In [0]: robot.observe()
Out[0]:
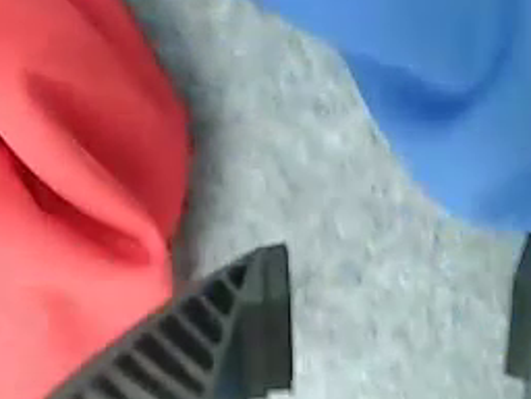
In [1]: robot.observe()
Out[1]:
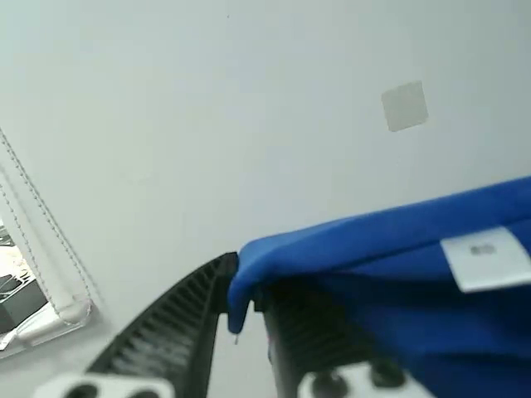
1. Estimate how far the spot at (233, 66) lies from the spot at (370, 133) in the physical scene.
Around 24 cm, point to point.
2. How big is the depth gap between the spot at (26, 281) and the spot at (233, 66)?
20 cm.
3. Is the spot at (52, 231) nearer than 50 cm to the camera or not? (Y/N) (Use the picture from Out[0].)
Y
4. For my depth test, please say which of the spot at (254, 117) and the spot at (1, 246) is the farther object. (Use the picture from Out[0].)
The spot at (254, 117) is further.
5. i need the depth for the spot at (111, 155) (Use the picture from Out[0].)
Around 23 cm.
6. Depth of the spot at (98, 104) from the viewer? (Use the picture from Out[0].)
The camera is 23 cm from the spot at (98, 104).
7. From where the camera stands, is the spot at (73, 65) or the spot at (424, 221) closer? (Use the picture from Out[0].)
The spot at (73, 65) is the nearer one.
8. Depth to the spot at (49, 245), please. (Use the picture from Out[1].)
It's roughly 64 cm from the lens.
